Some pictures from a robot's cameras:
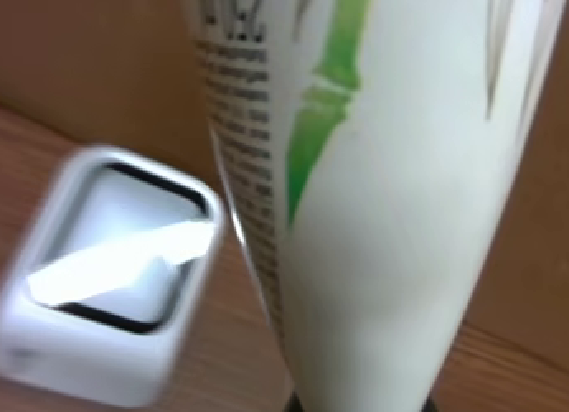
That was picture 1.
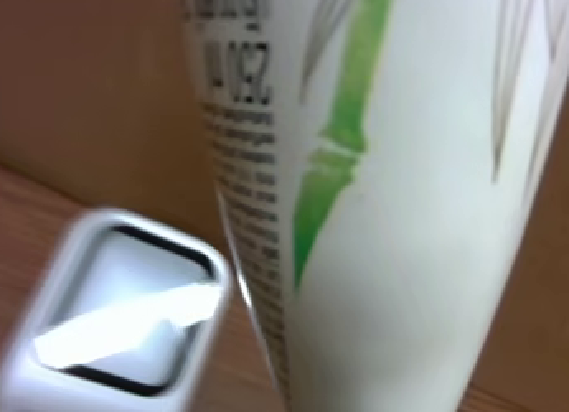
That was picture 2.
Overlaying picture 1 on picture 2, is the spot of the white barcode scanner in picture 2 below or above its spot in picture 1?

below

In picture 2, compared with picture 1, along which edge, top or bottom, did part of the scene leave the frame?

bottom

